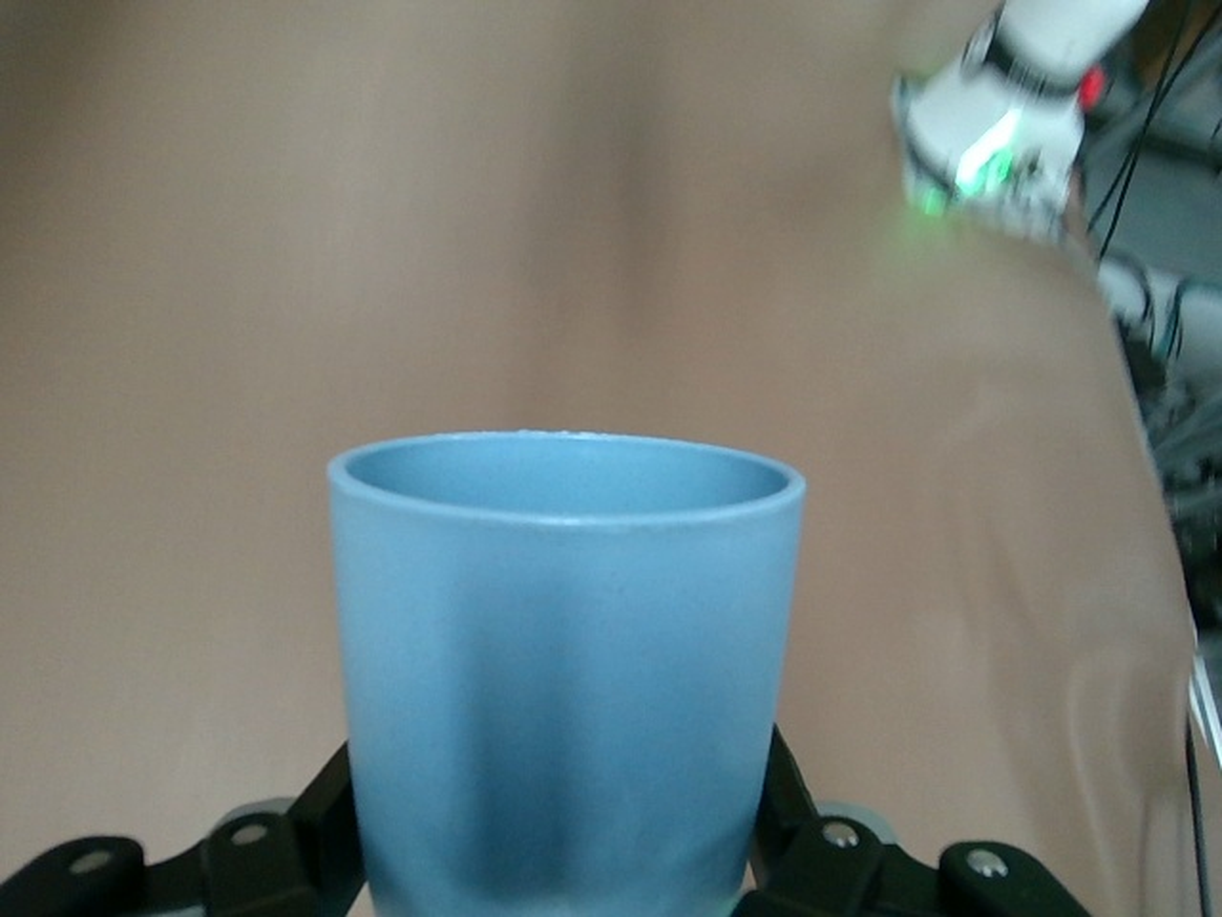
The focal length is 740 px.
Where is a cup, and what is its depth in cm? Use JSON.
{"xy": [566, 600], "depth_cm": 9.0}
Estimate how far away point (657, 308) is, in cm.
69.6
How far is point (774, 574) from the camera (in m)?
0.104
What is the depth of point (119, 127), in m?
0.608
